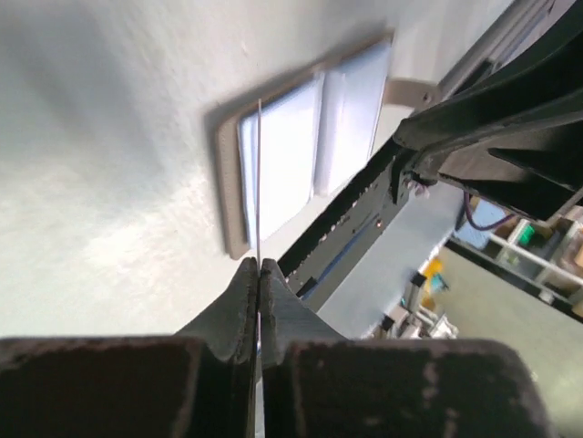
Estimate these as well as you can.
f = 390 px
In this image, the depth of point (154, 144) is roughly 6.5 in.
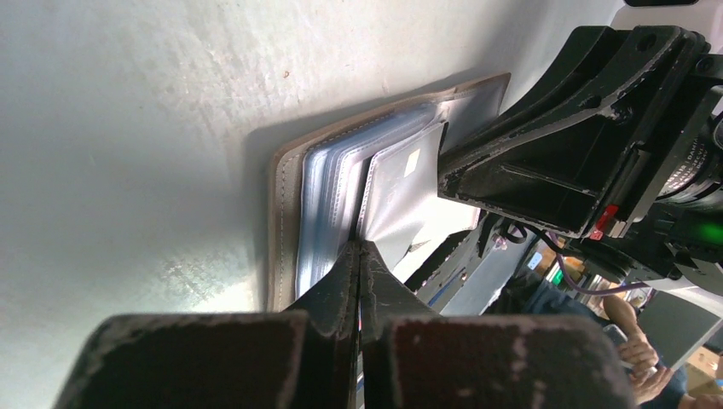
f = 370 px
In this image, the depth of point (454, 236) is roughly 12.8 in.
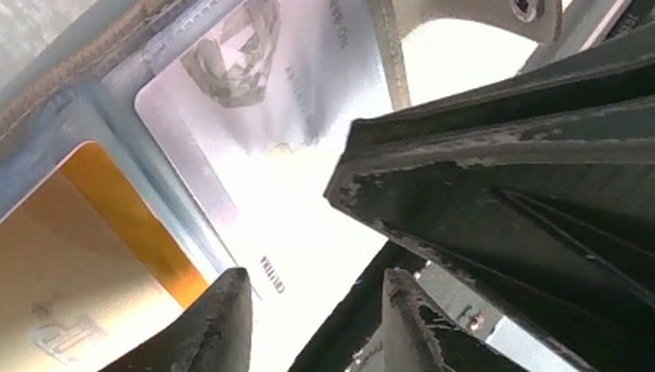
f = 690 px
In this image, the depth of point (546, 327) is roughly 5.8 in.
